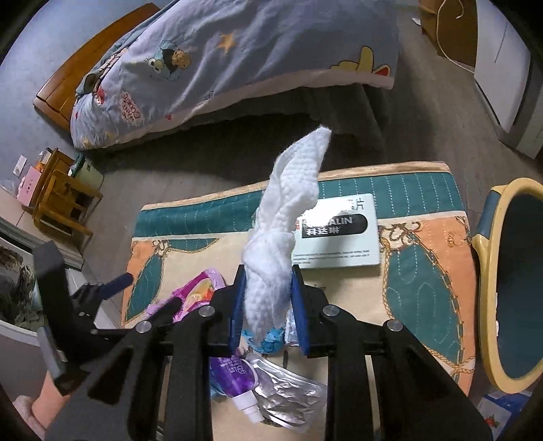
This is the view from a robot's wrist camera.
Q: Depth estimate for the surface at <310, 365>, please.
A: 16.7 cm.
Q: Pick the farther one: the surface at <125, 255> or the surface at <229, 234>.
A: The surface at <125, 255>.
Q: distance from camera to the surface at <144, 128>?
A: 60.6 cm.
Q: Distance, the surface at <153, 306> to the surface at <298, 257>?
A: 19.4 cm.
Q: Checking: how far is the surface at <153, 306> from my camera right now?
A: 22.4 cm.
Q: What distance is the surface at <298, 257> from the camera at?
A: 19.6 cm.
